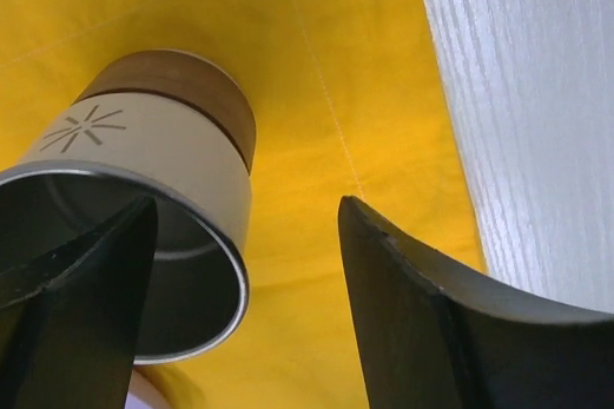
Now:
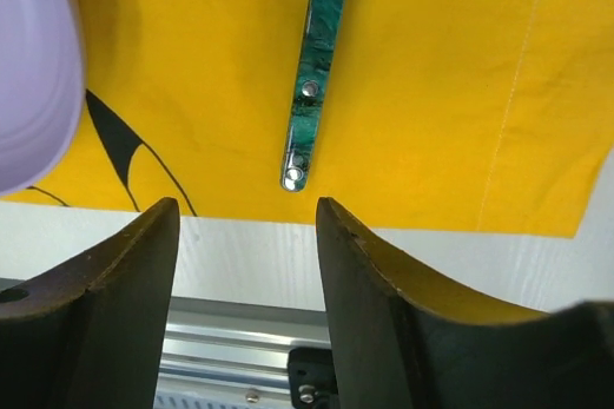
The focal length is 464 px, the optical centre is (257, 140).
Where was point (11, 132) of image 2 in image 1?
out of view
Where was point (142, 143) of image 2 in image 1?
out of view
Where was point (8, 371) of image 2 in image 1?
on the gripper
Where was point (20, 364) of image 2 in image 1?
on the gripper
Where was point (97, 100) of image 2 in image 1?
out of view
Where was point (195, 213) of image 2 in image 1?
out of view
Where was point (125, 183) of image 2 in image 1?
out of view
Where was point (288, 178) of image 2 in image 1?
out of view
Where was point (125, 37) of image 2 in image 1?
[195, 396]
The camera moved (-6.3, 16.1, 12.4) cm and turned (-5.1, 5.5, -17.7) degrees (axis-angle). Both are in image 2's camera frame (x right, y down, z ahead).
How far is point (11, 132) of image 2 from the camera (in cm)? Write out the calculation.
In image 1: out of view, so can't triangulate
Depth ~ 22.5 cm
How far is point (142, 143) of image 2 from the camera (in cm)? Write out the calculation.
In image 1: out of view, so can't triangulate
Depth ~ 22.1 cm
